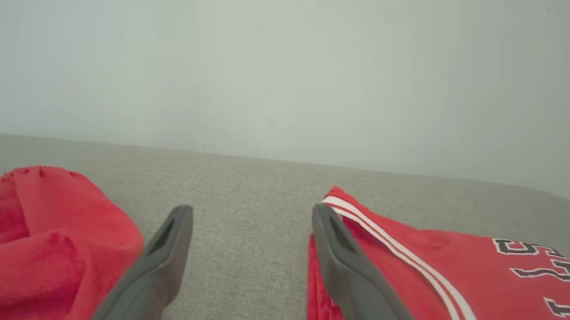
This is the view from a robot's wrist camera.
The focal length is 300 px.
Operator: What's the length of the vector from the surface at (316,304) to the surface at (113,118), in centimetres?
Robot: 55.0 cm.
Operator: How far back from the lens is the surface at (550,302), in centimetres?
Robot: 18.8 cm.
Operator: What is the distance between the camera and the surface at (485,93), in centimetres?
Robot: 49.6 cm.
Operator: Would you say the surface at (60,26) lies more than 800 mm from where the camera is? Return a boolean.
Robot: False
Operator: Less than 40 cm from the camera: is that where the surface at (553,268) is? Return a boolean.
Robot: True
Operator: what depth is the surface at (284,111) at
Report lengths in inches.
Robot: 21.2 in.
